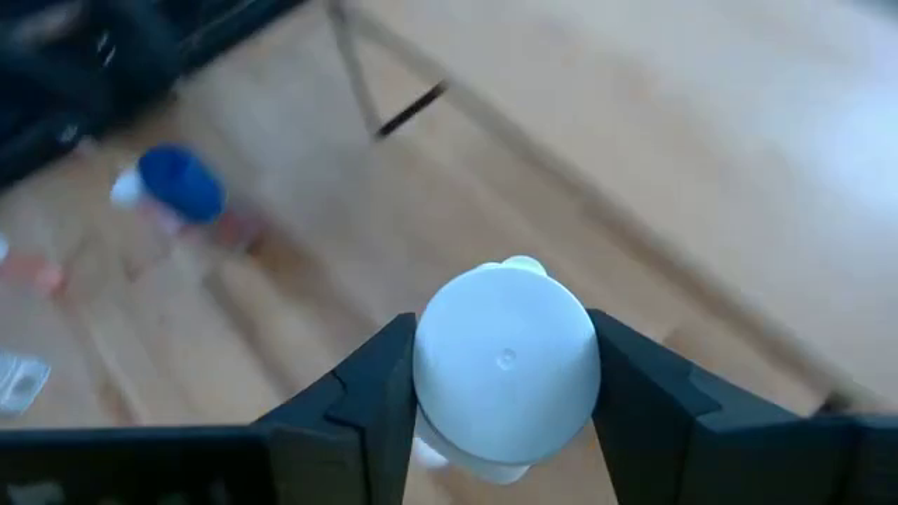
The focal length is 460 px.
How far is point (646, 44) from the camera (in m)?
0.248
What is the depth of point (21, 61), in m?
0.376
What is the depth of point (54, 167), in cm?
43.7
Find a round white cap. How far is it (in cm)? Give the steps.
Pixel: (507, 344)
Edges: (434, 298), (577, 430)
Size in the image = sqrt((577 - 434)^2 + (430 - 298)^2) = 195 px
True size ≈ 3.8 cm
Distance = focal length * true size / size in the image = 460 * 3.8 / 195 = 9.0 cm
